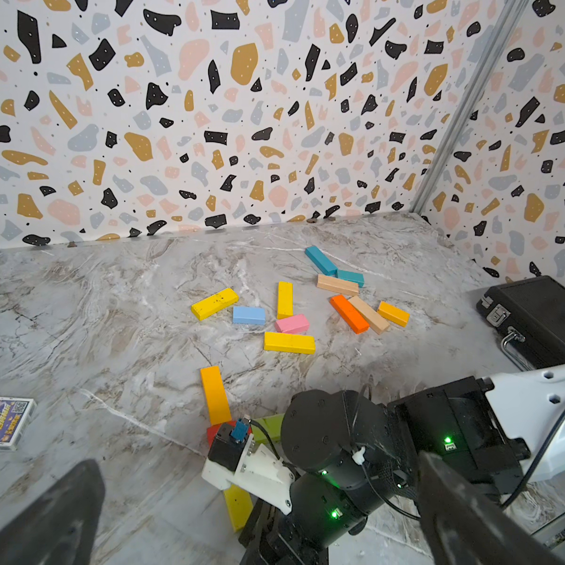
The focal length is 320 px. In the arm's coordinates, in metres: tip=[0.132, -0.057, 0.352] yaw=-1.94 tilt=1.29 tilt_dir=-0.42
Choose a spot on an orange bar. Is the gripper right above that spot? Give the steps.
Orange bar: pixel (215, 395)
Spot straight below the gripper: below the image
Offset right in the image ≈ -0.015 m
Offset up in the image ≈ 0.215 m
Image right, in the arm's axes = (cos(yaw), sin(yaw)) = (cos(-1.94), sin(-1.94)) = (-0.361, -0.933)
Image up, in the arm's axes = (-sin(yaw), cos(yaw)) = (0.933, -0.361)
Move = offset right × image right + offset up × image up = -0.015 × (-0.361, -0.933) + 0.215 × (0.933, -0.361) = (0.206, -0.064) m
Goal = tip + move = (0.132, -0.057) + (0.206, -0.064) = (0.338, -0.121) m
Distance to move = √(0.206² + (-0.064)²) = 0.216 m
Lined up (within 0.02 m)? 0.216 ≥ 0.02, so no
